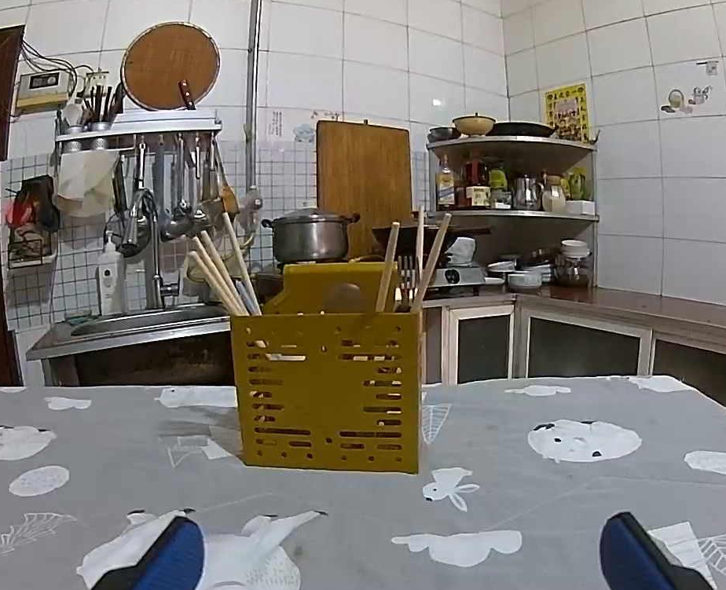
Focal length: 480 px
Question: depth of the corner shelf @ (518, 163)
Report lengths in meters. Just the number.
Answer: 2.09

Question: depth of the point at (353, 393)
Report lengths in meters. Just the number.
Answer: 0.37

Question: depth of the point at (573, 340)
Report lengths in meters. Just the number.
Answer: 1.45

